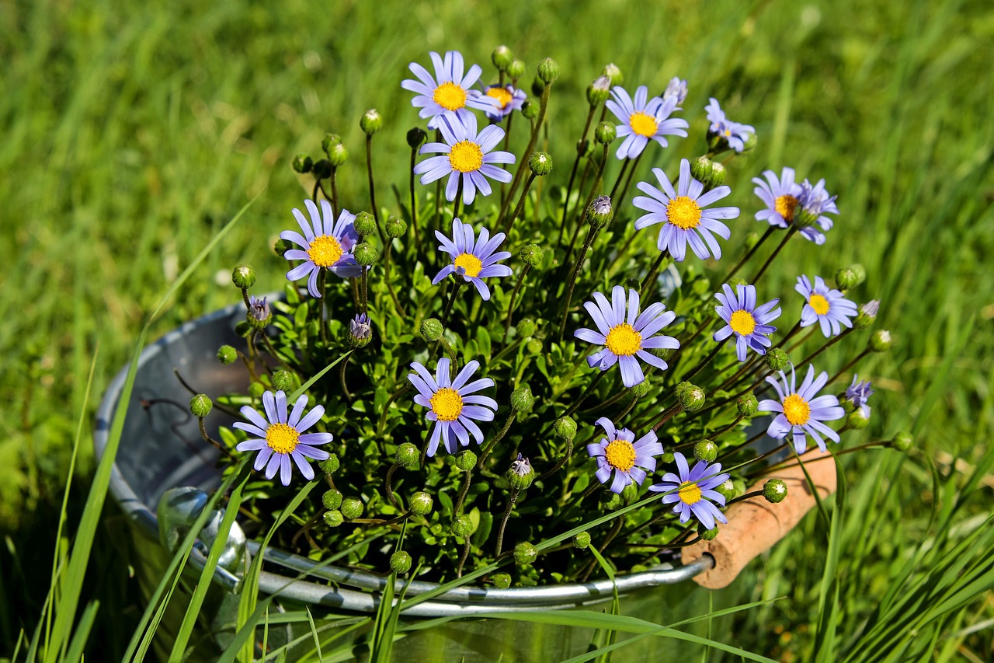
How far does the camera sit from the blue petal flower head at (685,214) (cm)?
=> 47.8 centimeters
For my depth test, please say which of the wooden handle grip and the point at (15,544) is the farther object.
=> The point at (15,544)
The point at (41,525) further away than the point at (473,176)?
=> Yes
